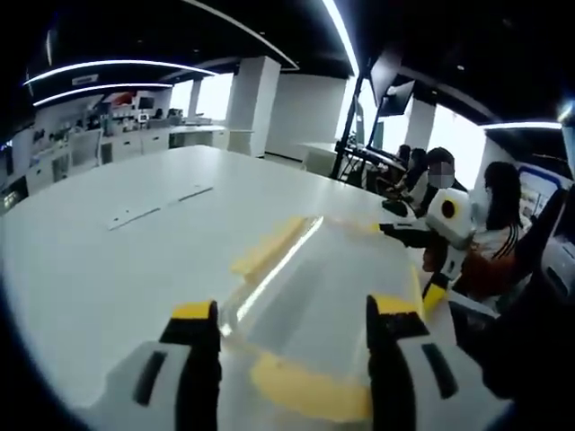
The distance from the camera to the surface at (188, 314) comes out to 8.0 cm.
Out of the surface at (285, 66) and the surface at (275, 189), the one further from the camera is the surface at (285, 66).
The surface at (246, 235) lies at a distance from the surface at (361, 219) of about 29.5 cm.
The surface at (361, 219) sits 45.9 cm from the camera.
